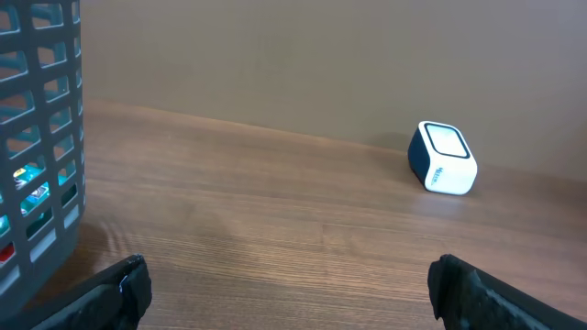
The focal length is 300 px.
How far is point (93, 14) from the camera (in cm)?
52.3
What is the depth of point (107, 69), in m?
0.572
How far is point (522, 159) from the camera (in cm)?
66.9
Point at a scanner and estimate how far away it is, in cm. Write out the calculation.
Location: (443, 158)
Edges: (408, 152), (476, 164)
Apparent span = √((476 - 408)² + (164 - 152)²) = 69 px
Real span ≈ 12.0 cm
Distance from the camera = focal length · real span / apparent span = 300 · 12.0 / 69 = 52.2 cm
